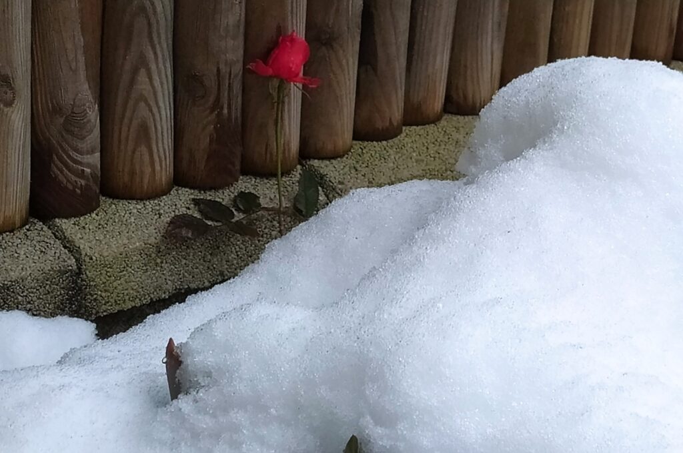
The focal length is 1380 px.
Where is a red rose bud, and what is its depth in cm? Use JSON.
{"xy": [287, 61], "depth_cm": 136.2}
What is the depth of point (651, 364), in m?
0.99
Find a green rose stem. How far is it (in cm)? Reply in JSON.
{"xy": [279, 145], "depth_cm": 141.0}
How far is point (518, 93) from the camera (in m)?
1.28
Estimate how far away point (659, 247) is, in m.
1.10
